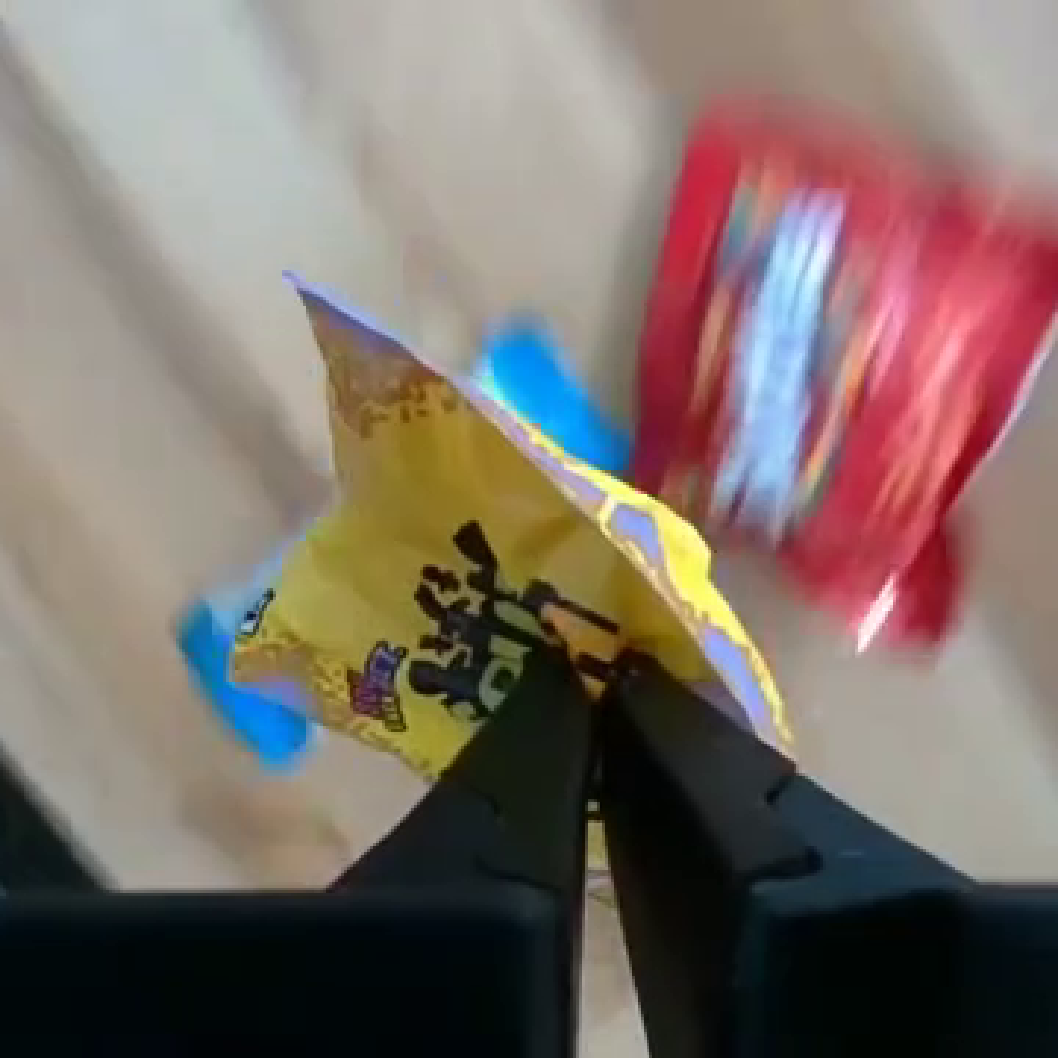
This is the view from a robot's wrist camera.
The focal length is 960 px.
Compared with the yellow candy at (451,601), is the red candy at (847,351) on the right or the left in the picture? -> right
Relative to the camera, is the yellow candy at (451,601) closer or farther than the red candy at (847,351)? -> closer
With respect to the image's vertical axis, is the red candy at (847,351) displaced down or up from the yellow candy at (451,601)? -> up
